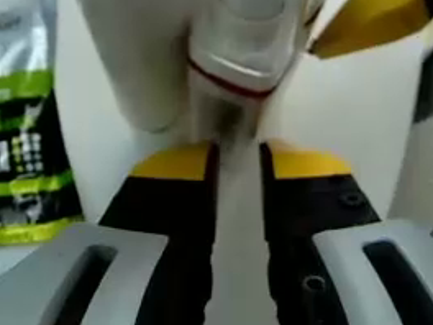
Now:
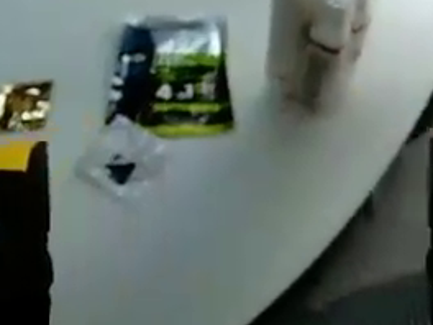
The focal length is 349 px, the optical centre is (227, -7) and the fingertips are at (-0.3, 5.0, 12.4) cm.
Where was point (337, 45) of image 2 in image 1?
[257, 81]
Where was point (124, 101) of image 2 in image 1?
out of view
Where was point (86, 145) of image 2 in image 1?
out of view
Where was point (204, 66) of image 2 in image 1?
[22, 99]
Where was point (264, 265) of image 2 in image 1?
out of view
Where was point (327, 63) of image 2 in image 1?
[245, 113]
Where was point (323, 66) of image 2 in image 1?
[241, 118]
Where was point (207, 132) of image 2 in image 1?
[46, 233]
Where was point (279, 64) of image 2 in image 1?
[139, 106]
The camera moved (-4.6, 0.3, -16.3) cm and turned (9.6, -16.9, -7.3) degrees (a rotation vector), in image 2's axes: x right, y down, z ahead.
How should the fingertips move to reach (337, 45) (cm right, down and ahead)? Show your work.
Match in image 1: (257, 81)
Lens distortion: small
Corrected for the turn = (257, 81) rotated by (-9.6, 16.9, 7.3) degrees = (355, 166)
Shift in y = 166 − 45 = 121 px
Pixels from centre = 166 − (-7) = 173 px
Depth = (focal length × move down − pixels from centre × move ahead) ÷ shift = (349 × 0.3 − 173 × (-16.3)) ÷ 121 = (104.7 − (-2819.9)) ÷ 121 = 2924.6 ÷ 121 = 24.2 cm
Right of the camera ≈ 7.9 cm
Down from the camera ≈ 3.7 cm
Offset = (right, down, depth) − fingertips = (7.9, 3.7, 24.2) − (-0.3, 5.0, 12.4) = (8.2, -1.3, 11.8) cm
Between the fingers? no
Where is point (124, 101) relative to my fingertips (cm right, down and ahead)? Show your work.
Match in image 1: out of view, so can't triangulate
Depth ≈ 30.4 cm
Right of the camera ≈ -9.6 cm
Down from the camera ≈ 10.0 cm
Offset = (right, down, depth) − fingertips = (-9.6, 10.0, 30.4) − (-0.3, 5.0, 12.4) = (-9.3, 5.0, 18.0) cm
Between the fingers? no
